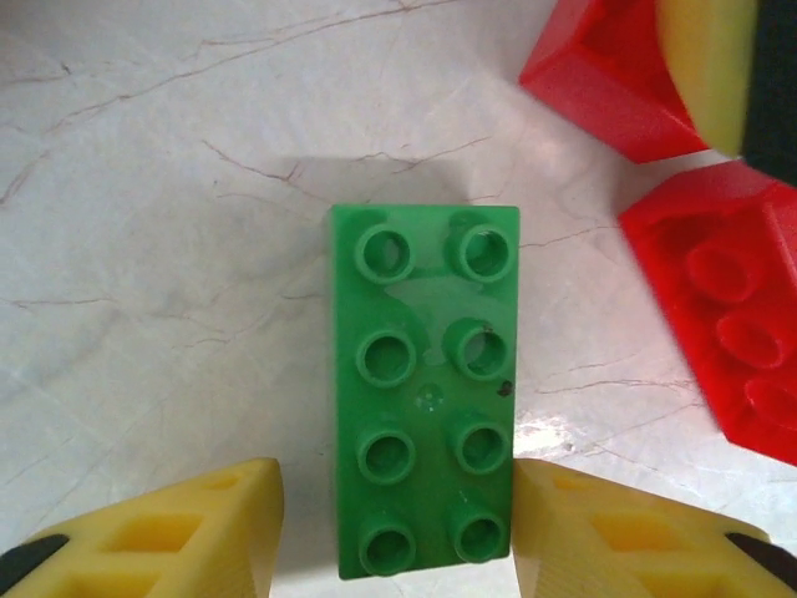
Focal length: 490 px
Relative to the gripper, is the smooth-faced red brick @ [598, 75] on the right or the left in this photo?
right

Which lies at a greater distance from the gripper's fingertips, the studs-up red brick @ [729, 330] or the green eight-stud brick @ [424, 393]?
the studs-up red brick

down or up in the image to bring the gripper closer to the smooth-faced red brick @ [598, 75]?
up

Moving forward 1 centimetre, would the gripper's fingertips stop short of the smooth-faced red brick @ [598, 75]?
yep

